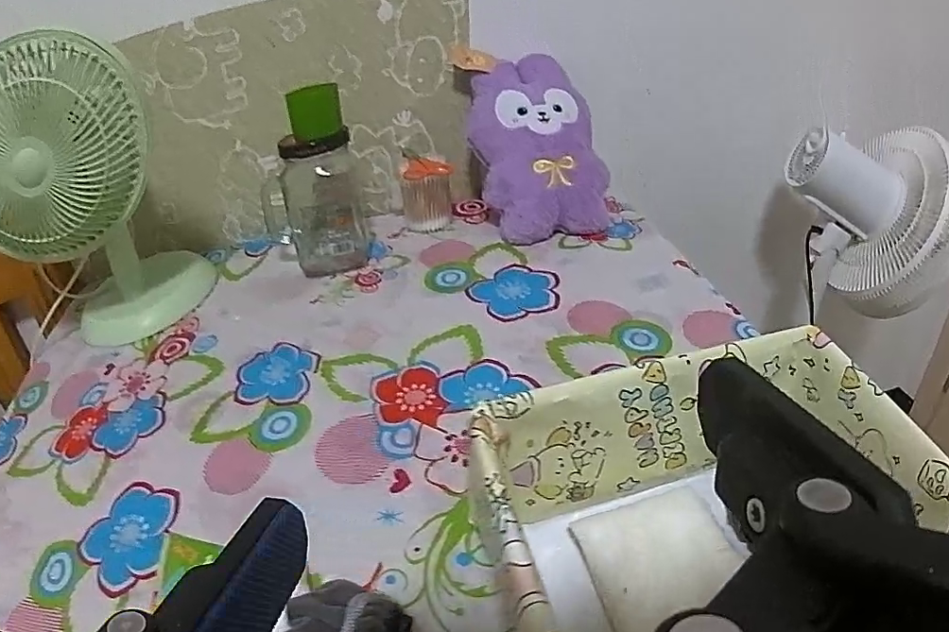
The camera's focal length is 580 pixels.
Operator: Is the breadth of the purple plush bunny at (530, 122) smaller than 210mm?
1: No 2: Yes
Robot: 2
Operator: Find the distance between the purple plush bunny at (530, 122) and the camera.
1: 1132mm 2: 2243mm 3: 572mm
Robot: 3
